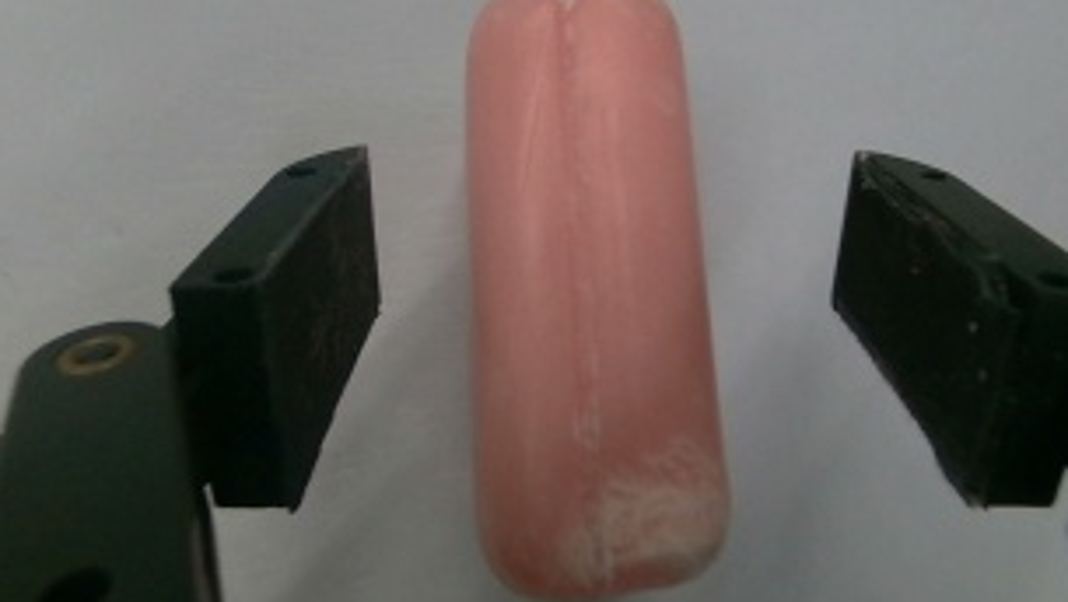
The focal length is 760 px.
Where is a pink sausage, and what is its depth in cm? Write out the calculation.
Position in the image: (597, 288)
Opposite edges: (474, 294), (704, 280)
Span in the image = √((704 − 474)² + (294 − 280)²) = 230 px
Real span ≈ 2.9 cm
Depth = focal length × real span / span in the image = 760 × 2.9 / 230 = 9.6 cm
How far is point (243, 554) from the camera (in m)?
0.126
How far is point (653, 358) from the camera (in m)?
0.088
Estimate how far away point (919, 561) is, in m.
0.137
